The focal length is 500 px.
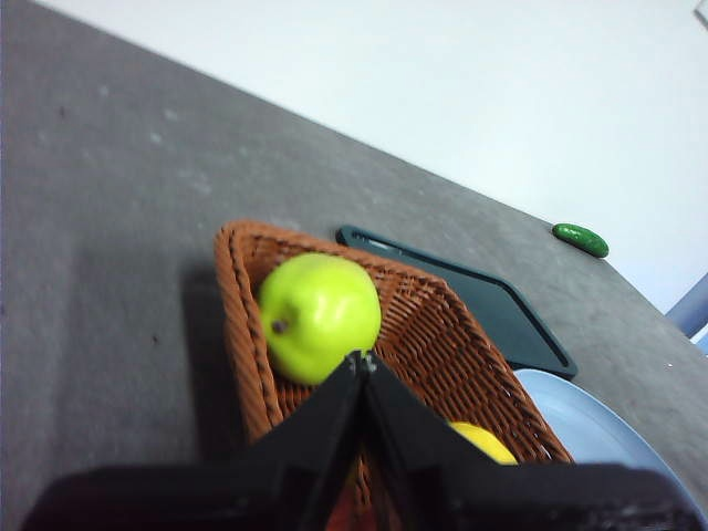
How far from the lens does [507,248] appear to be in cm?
79.7

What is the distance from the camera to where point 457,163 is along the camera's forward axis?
928mm

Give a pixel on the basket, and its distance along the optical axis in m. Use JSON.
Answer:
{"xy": [443, 344], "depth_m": 0.365}

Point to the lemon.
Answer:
[486,441]

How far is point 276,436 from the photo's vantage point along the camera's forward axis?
0.286 feet

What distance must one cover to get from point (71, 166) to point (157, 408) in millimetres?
216

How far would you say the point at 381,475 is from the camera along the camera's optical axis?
0.322 ft

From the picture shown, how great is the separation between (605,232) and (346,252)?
0.983 m

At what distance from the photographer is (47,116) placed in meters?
0.399

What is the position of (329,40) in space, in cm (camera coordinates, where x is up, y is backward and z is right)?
(32.4, -72.3, -4.8)

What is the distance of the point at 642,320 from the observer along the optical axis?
0.893 meters

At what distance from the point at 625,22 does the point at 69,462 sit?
0.974 meters

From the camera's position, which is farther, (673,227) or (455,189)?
(673,227)

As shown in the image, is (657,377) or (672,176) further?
(672,176)

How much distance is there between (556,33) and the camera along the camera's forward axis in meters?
0.817

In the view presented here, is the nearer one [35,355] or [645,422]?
[35,355]

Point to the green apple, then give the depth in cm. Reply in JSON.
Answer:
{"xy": [319, 315], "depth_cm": 25.2}

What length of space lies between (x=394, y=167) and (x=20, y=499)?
2.318ft

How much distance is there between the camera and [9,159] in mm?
334

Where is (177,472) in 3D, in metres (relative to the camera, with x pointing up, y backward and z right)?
(-0.023, -0.057, -0.021)
